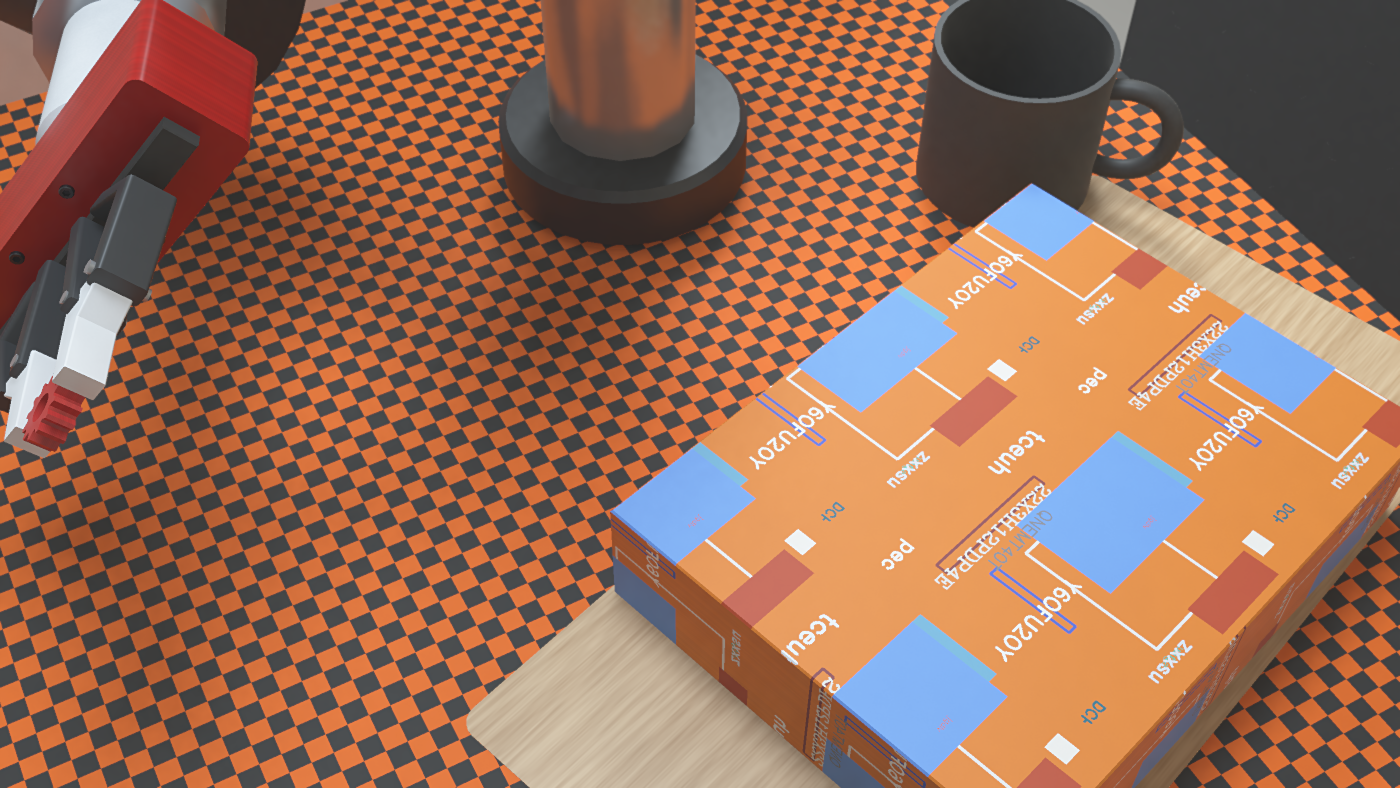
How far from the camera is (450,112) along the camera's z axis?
2.845ft

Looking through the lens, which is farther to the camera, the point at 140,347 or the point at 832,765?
the point at 140,347

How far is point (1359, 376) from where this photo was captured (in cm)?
75.3

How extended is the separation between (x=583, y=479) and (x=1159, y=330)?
249mm

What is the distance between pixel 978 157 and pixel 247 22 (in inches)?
13.12

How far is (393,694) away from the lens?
644mm

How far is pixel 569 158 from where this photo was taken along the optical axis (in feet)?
2.600

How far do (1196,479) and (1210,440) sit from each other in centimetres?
2.1

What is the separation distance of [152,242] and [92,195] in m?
0.044

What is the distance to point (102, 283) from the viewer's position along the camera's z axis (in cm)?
51.2

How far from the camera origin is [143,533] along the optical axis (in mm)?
693

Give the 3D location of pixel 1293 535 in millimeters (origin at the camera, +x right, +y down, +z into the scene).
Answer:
(223, 53, 626)

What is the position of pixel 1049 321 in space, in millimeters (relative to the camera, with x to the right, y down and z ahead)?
(146, -30, 697)

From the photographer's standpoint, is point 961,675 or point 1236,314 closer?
point 961,675

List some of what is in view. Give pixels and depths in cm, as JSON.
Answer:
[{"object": "gear", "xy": [52, 416], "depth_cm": 49.6}]

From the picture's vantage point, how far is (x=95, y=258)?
0.514 metres

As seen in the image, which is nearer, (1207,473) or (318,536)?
(1207,473)

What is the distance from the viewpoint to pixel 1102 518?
2.070 feet
